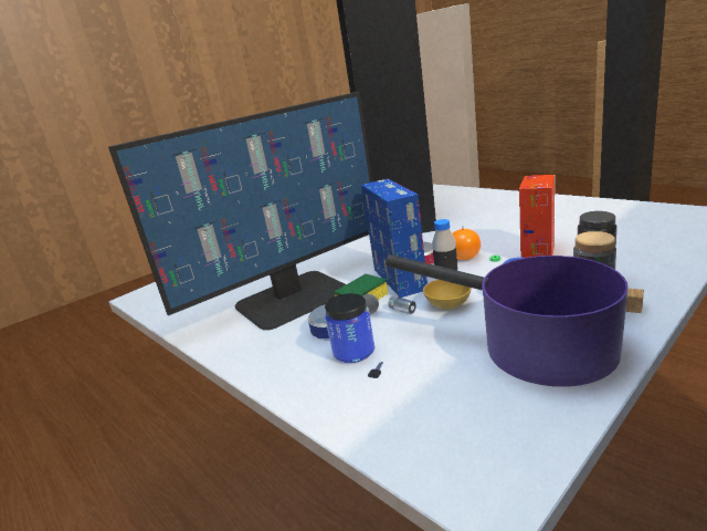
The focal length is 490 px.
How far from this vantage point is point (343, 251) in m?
1.30

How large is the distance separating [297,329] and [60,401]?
186.3 centimetres

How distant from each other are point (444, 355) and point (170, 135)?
1.959ft

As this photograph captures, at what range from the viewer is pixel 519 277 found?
2.722ft

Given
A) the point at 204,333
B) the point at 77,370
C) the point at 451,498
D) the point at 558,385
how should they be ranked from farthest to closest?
the point at 77,370 > the point at 204,333 > the point at 558,385 > the point at 451,498

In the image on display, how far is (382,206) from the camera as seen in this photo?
3.146 ft

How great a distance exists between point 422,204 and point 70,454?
5.501ft

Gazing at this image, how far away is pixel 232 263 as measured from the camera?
0.97 meters

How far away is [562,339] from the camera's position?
65.6 cm

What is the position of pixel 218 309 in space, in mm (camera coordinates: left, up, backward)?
(302, -97, -1095)

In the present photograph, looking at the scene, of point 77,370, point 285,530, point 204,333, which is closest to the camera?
point 204,333

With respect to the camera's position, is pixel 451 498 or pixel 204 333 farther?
pixel 204 333

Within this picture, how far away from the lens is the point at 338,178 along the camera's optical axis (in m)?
1.07

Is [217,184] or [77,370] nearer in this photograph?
[217,184]

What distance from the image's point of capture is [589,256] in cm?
78.0

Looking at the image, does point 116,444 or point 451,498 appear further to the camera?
point 116,444

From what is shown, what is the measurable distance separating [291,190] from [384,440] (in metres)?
0.55

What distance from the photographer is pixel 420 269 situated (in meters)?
0.82

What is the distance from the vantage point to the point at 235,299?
3.702 feet

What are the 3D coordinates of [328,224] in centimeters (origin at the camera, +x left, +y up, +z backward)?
(5.5, 9.1, -108.1)

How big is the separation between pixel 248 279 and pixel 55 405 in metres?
1.78

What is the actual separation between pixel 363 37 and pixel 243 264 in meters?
0.60

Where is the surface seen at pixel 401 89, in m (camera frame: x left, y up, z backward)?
(-0.116, 0.424, -1.180)
